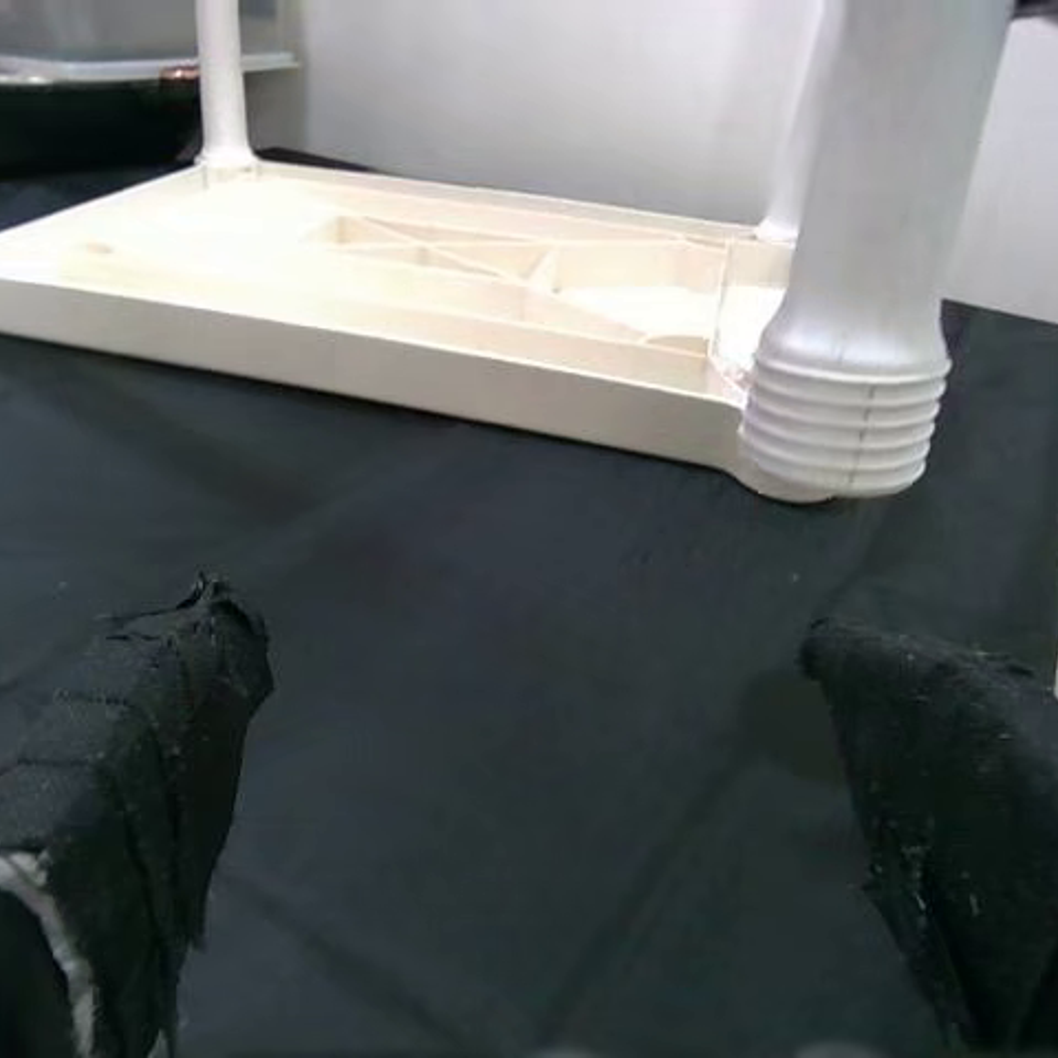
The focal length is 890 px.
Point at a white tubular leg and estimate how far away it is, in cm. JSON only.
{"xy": [851, 362], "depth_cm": 33.6}
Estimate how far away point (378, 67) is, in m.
0.87
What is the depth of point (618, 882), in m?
0.22
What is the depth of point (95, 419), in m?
0.42
